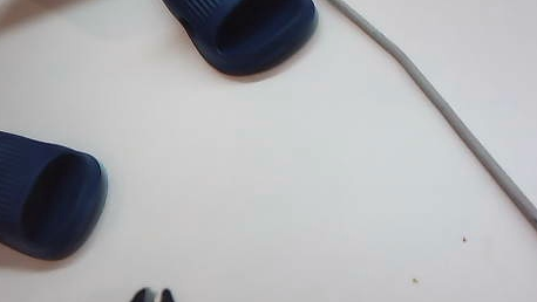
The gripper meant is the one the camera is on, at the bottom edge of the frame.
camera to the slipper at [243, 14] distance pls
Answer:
approximately 51.6 centimetres
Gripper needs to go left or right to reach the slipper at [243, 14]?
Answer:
right
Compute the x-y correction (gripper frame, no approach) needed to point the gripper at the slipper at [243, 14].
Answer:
3.7 centimetres to the right / 12.6 centimetres down
